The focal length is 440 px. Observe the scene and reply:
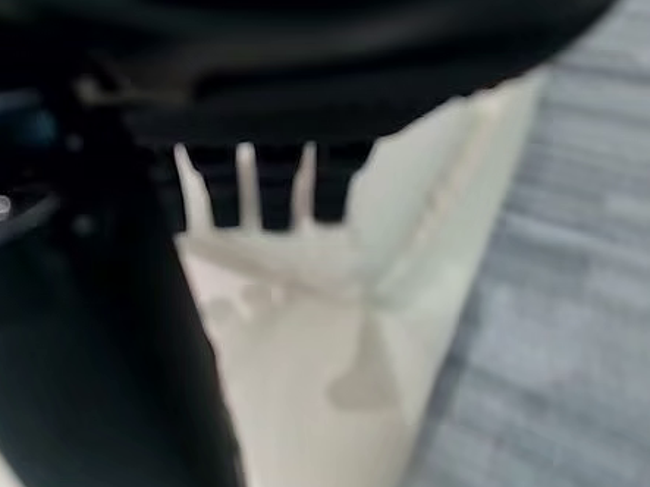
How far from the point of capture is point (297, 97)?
0.062 meters

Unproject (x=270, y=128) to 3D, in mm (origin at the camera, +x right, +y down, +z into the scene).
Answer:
(-9, -19, 71)

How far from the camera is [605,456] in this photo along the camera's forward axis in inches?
22.02

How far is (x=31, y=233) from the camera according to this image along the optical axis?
5.3 centimetres

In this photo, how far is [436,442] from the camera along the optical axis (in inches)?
23.32

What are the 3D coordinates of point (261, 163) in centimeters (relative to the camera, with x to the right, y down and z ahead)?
(-1.7, -2.1, 11.5)

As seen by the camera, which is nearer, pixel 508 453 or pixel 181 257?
pixel 181 257

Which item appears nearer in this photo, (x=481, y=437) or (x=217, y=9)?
(x=217, y=9)

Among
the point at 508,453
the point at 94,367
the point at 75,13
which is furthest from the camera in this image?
the point at 508,453

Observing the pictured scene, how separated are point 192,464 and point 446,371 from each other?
0.578m

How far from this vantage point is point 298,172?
126 millimetres

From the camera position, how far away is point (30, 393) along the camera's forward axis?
0.206 ft

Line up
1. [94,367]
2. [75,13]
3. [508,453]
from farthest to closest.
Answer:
[508,453]
[94,367]
[75,13]

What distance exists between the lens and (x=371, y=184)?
0.774ft

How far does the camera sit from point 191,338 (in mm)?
80

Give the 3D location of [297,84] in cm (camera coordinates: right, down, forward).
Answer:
(-0.4, -2.2, 5.9)

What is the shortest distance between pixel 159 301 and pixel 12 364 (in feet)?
0.073

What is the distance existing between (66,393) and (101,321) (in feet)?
0.045

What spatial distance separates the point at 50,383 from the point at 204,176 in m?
0.067

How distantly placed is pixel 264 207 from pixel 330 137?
59mm

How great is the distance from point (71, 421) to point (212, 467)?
3.2 centimetres

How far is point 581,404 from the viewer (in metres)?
0.582
